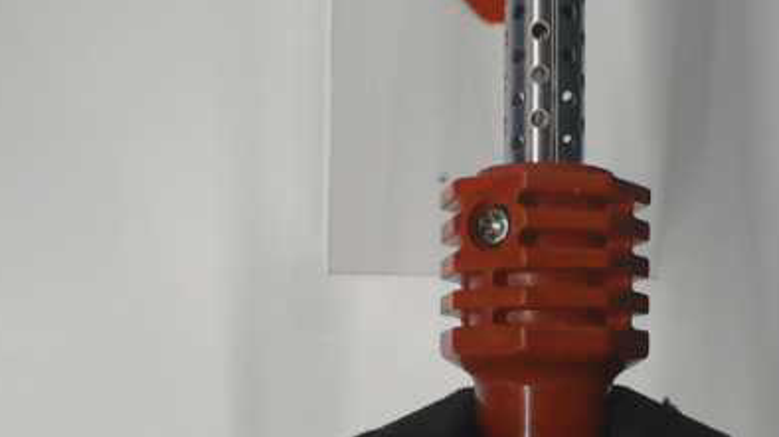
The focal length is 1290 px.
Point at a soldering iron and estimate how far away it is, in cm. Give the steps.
Position in the image: (540, 402)
Edges: (443, 344), (646, 348)
Span in pixels = sqrt((646 - 443)^2 + (348 - 344)^2) = 203 px
Real span ≈ 2.4 cm
Distance from the camera = focal length * real span / span in pixels = 1290 * 2.4 / 203 = 15.3 cm
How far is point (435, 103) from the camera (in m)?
0.204
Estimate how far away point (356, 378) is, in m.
0.226
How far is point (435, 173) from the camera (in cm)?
20.7
